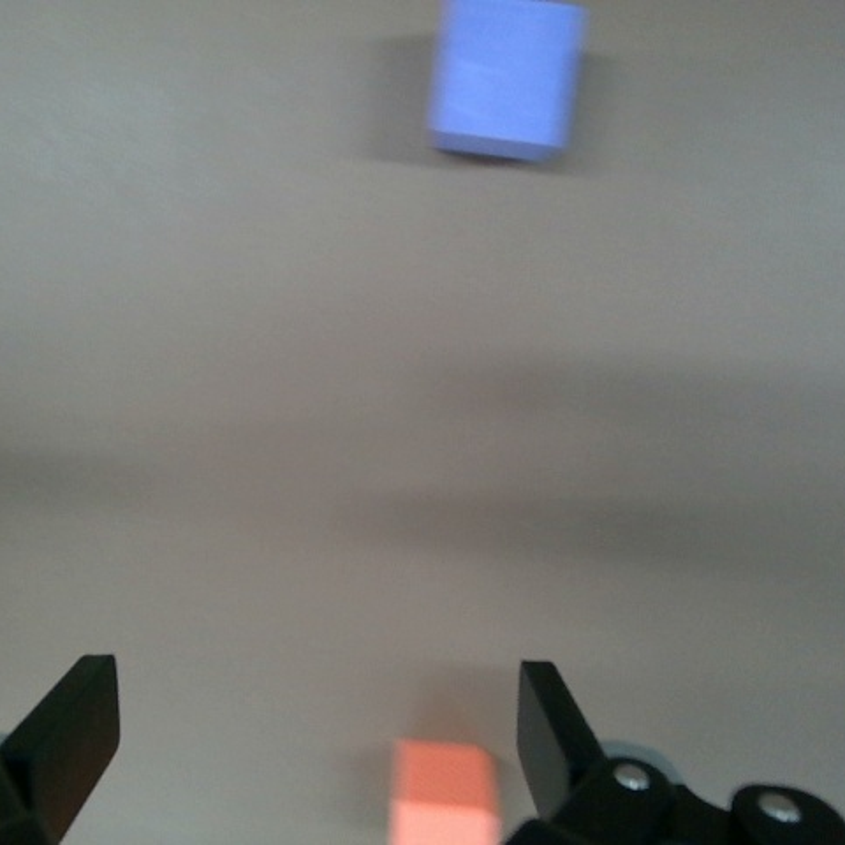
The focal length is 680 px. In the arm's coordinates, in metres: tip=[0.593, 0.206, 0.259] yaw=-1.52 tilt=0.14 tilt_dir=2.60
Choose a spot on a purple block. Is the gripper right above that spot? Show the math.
Purple block: pixel (506, 74)
Going straight down, the gripper lands at: (379, 425)
Error right in the picture ≈ 0.063 m
Error up in the picture ≈ 0.181 m
Picture right, in the arm's axes = (cos(yaw), sin(yaw)) = (cos(-1.52), sin(-1.52)) = (0.051, -0.999)
Picture up, in the arm's axes = (-sin(yaw), cos(yaw)) = (0.999, 0.051)
Move = error right · picture right + error up · picture up = 0.063 · (0.051, -0.999) + 0.181 · (0.999, 0.051) = (0.184, -0.054) m
New position = tip + move = (0.593, 0.206) + (0.184, -0.054) = (0.777, 0.152) m
Length of the move = √(0.184² + (-0.054)²) = 0.192 m
Lined up (within 0.02 m)? 0.192 ≥ 0.02, so no
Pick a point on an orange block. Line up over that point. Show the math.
Orange block: pixel (444, 794)
Going straight down, the gripper lands at: (379, 425)
Error right in the picture ≈ 0.042 m
Error up in the picture ≈ -0.238 m
Picture right, in the arm's axes = (cos(yaw), sin(yaw)) = (cos(-1.52), sin(-1.52)) = (0.051, -0.999)
Picture up, in the arm's axes = (-sin(yaw), cos(yaw)) = (0.999, 0.051)
Move = error right · picture right + error up · picture up = 0.042 · (0.051, -0.999) + (-0.238) · (0.999, 0.051) = (-0.236, -0.054) m
New position = tip + move = (0.593, 0.206) + (-0.236, -0.054) = (0.357, 0.152) m
Length of the move = √((-0.236)² + (-0.054)²) = 0.242 m
Already lined up (within 0.02 m)? 0.242 ≥ 0.02, so no
